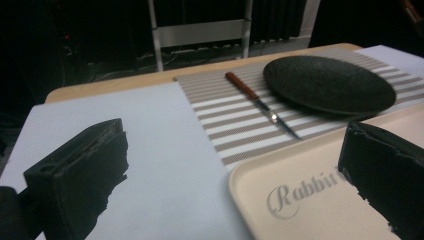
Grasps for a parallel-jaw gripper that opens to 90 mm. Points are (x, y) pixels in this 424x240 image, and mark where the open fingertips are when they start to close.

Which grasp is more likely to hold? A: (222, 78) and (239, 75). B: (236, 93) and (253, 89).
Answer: B

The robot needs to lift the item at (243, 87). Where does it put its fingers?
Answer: [[232, 92], [250, 86]]

